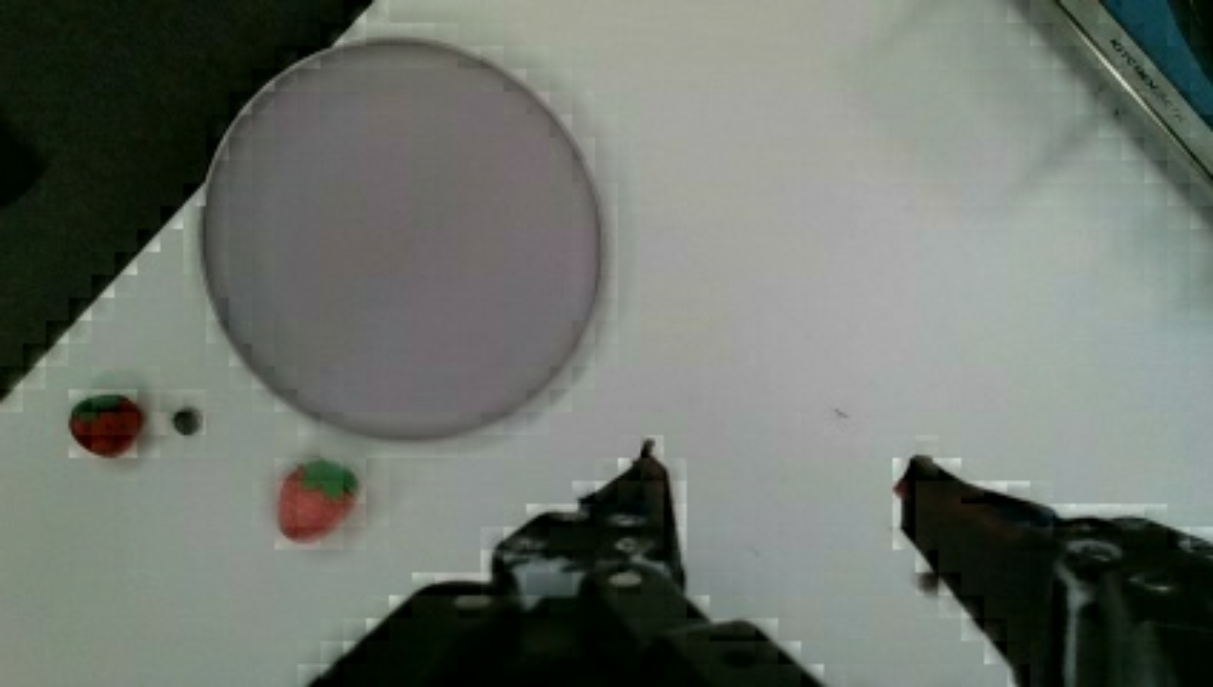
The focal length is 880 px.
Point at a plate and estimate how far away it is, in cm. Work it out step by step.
Pixel: (399, 236)
Edge pixels: (203, 267), (600, 211)
Apparent size = sqrt((600 - 203)^2 + (267 - 211)^2) = 401 px
Actual size: about 23.9 cm
Depth = focal length * actual size / apparent size = 880 * 23.9 / 401 = 52.4 cm
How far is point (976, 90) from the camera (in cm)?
56.8
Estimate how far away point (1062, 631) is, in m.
0.124
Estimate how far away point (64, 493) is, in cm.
54.1
